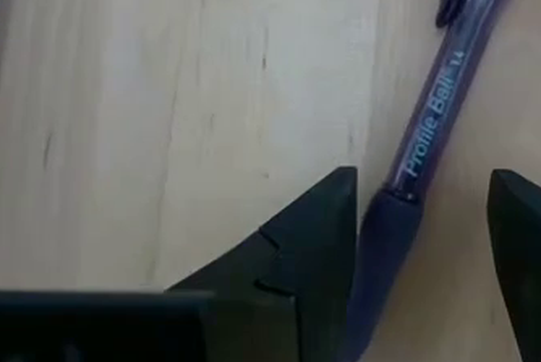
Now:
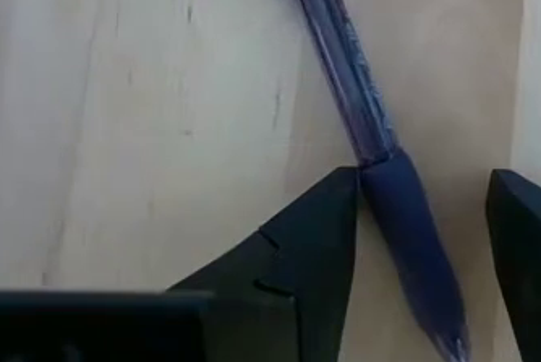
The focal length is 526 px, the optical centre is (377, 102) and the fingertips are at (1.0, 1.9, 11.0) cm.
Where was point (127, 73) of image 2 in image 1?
[208, 119]
